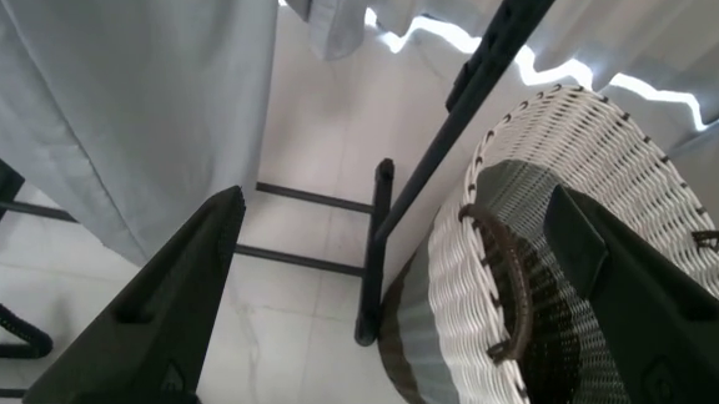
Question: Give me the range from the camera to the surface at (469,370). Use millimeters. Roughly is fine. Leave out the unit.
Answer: 428

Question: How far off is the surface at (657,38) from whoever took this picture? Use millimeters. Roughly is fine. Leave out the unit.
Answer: 1109

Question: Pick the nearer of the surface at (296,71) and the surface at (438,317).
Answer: surface at (438,317)

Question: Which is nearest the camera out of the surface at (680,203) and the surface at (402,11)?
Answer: surface at (680,203)

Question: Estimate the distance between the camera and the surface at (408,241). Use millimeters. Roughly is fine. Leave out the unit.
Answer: 908

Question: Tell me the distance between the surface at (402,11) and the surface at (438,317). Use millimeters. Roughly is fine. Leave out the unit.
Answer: 869

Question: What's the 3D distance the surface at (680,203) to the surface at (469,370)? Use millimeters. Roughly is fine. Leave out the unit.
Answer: 347

